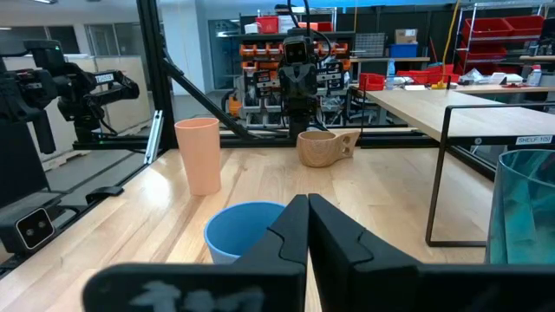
the blue cup at (236, 228) vert. offset from the tool axis, wrist cam	9.9 centimetres down
the blue cup at (236, 228) side relative to gripper (left/right)	left
tool-frame move to the shared teal tumbler at (521, 237)	16.3 centimetres to the right, then 6.8 centimetres down, then 7.0 centimetres forward
fingertip plane to the blue cup at (236, 228)	12.7 centimetres
